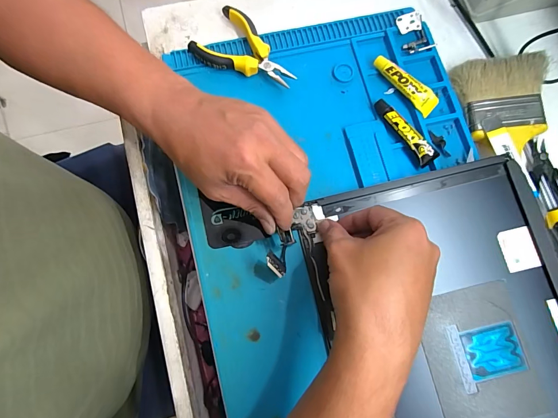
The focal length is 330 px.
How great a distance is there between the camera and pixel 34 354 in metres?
0.22

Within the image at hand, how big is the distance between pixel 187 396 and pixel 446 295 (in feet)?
0.89

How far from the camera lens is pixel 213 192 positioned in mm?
279

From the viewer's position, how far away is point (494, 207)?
33.4cm

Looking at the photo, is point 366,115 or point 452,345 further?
point 366,115

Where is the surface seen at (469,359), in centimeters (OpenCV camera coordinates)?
(17.8, 14.1, 30.7)

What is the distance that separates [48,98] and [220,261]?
44.69 inches

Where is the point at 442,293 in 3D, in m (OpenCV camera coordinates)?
(0.159, 0.083, 0.319)

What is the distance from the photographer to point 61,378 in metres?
0.23

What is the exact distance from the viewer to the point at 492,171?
33.7cm

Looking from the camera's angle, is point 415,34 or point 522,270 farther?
point 415,34

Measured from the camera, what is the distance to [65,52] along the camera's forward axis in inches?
10.55

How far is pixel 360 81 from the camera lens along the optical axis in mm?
375

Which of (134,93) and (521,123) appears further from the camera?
(521,123)

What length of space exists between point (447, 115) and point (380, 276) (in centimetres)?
24.0

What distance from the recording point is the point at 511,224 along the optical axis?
0.33 m

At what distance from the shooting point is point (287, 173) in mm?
265

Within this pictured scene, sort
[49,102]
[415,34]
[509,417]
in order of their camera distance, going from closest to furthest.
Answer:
1. [509,417]
2. [415,34]
3. [49,102]

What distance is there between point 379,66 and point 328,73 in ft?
0.18

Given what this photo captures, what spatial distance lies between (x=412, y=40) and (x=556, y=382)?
1.251 feet

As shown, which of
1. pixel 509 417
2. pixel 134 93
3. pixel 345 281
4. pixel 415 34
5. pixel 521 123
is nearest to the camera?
pixel 345 281

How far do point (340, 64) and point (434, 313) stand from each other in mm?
284

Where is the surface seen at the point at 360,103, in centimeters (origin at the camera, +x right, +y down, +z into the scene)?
(9.1, -12.0, 36.9)
